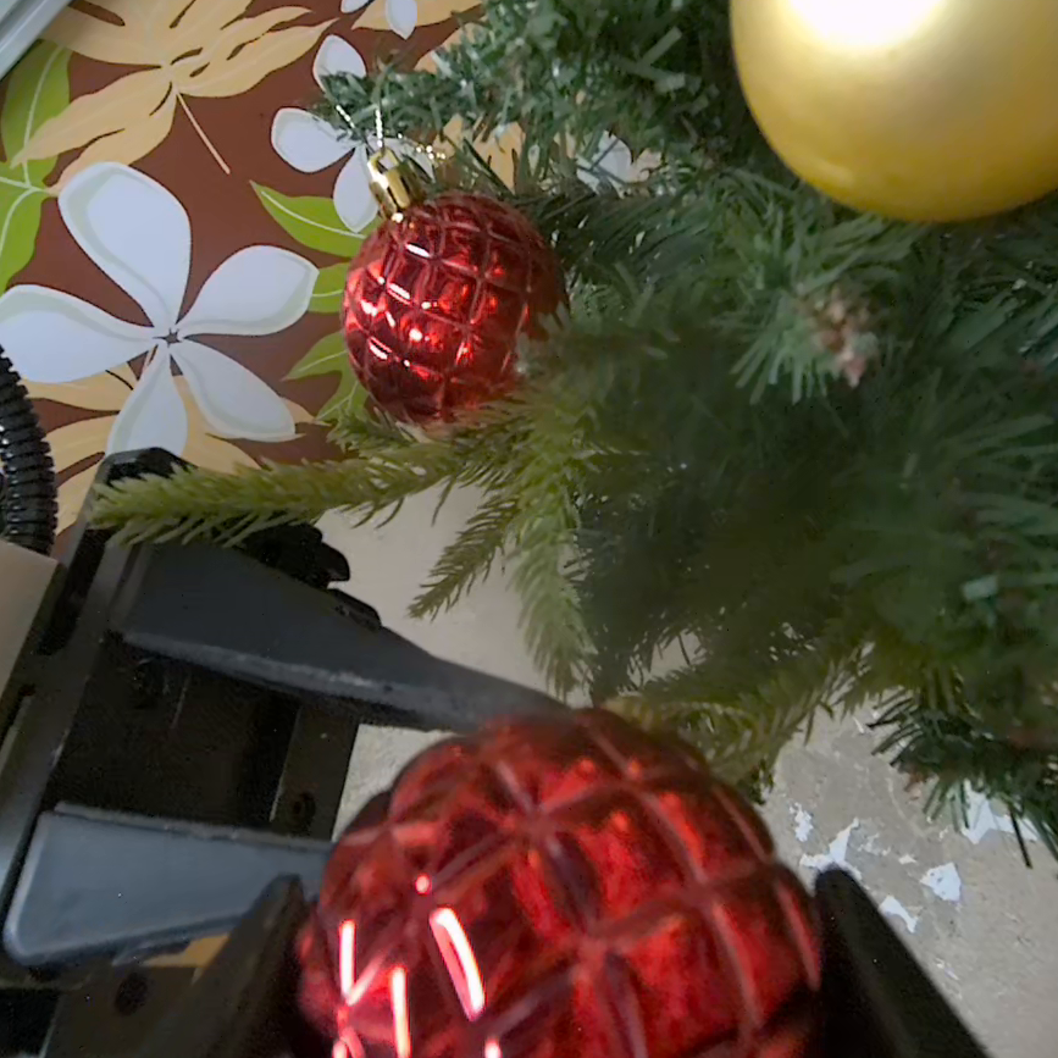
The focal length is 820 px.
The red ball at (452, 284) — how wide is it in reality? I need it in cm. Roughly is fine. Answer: 5
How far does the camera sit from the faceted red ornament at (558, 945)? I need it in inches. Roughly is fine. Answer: 3
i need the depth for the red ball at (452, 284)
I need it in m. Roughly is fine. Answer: 0.18
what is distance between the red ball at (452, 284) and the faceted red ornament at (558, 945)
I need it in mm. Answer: 137
